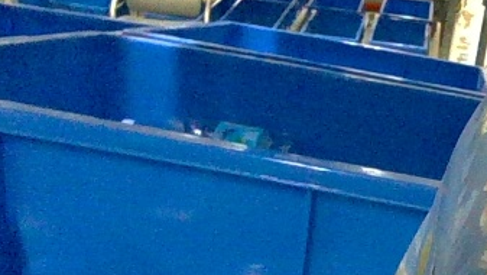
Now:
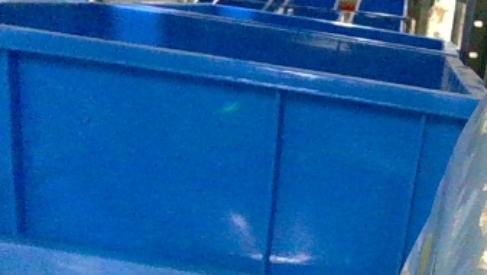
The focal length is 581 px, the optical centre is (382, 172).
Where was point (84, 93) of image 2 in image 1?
[79, 179]
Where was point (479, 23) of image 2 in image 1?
out of view
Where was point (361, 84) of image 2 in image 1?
[411, 186]
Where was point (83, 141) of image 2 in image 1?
[77, 232]
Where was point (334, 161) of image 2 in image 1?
[373, 269]
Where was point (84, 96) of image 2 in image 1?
[79, 182]
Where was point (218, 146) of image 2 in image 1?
[236, 246]
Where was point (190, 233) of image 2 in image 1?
out of view
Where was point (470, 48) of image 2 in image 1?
out of view
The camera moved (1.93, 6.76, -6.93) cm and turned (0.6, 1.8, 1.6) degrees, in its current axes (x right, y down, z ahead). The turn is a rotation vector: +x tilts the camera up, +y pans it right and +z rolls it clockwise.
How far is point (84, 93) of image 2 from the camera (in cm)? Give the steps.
Same point in image 1: (79, 179)
Lens distortion: small
With the camera's turn undone = (79, 179) rotated by (-0.6, -1.8, -1.6) degrees = (56, 194)
Shift in y = 194 - 93 = 101 px
Pixels from centre = 194 - 172 = 22 px
Depth = (focal length * move down - pixels from centre * move ahead) / shift = (581 * 6.76 - 22 * (-6.93)) / 101 = (3927.56 - (-152.46)) / 101 = 4080.02 / 101 = 40.4 cm
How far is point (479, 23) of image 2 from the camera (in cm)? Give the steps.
Same point in image 1: out of view, so can't triangulate
Depth by eye ~ 84.8 cm
